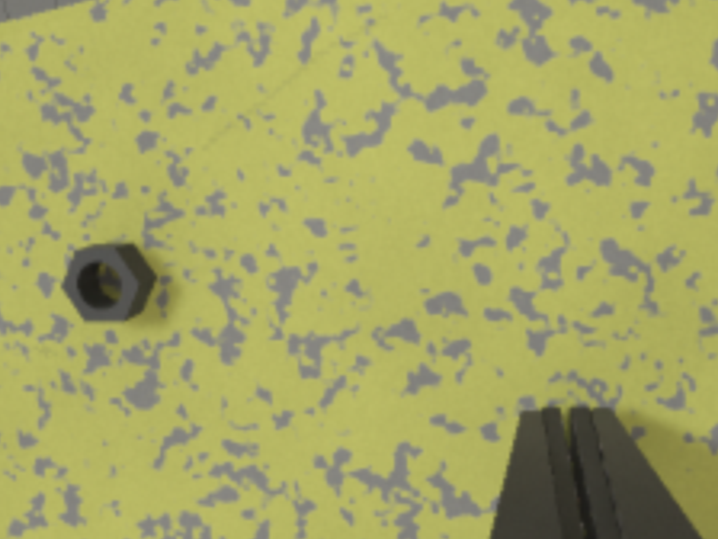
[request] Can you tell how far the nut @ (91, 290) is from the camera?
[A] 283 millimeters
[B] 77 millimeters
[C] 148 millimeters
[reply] C
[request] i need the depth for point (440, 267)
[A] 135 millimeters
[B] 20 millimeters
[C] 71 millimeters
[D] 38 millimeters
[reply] A
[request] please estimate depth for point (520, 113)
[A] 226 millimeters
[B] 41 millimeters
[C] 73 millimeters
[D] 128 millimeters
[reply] D
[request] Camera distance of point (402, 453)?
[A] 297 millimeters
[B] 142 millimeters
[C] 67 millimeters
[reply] B
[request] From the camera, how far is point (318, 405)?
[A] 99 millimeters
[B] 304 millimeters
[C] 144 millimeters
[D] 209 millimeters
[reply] C
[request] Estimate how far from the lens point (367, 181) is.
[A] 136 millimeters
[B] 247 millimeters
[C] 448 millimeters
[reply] A
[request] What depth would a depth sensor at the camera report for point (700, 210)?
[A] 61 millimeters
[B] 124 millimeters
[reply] B
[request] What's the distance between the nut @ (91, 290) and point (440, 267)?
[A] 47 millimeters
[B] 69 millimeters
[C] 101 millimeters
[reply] A
